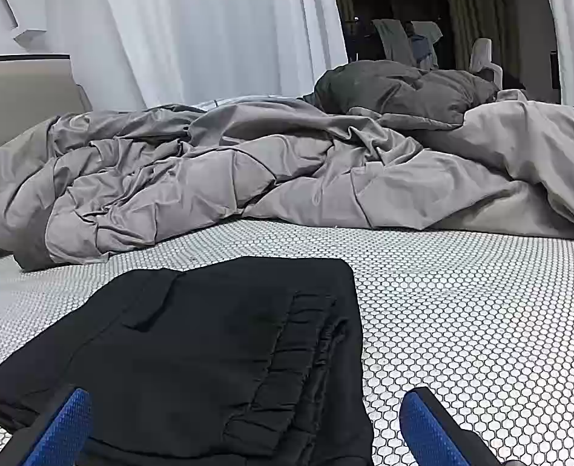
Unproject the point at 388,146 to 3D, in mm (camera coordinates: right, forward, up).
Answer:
(175, 622, 150)

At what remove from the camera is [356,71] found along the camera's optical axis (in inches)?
29.67

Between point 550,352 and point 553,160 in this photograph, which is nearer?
point 550,352

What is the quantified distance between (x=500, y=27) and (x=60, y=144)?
13.851 ft

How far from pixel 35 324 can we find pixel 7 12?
1.847 metres

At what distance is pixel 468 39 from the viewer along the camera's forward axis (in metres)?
3.214

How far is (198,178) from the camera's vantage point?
2.174 ft

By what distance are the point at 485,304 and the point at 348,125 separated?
17.39 inches

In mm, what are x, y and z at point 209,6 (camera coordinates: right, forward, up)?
(-332, 1567, 1115)

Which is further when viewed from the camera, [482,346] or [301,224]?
[301,224]

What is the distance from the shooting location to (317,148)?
2.202ft

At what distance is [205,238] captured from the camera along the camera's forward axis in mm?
610

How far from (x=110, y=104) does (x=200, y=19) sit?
25.73 inches

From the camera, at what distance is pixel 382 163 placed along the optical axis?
0.599 meters

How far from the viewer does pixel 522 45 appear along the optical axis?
3.019 meters

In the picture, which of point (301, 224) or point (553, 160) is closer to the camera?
point (553, 160)

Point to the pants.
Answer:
(204, 372)

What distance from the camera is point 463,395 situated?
21.4cm
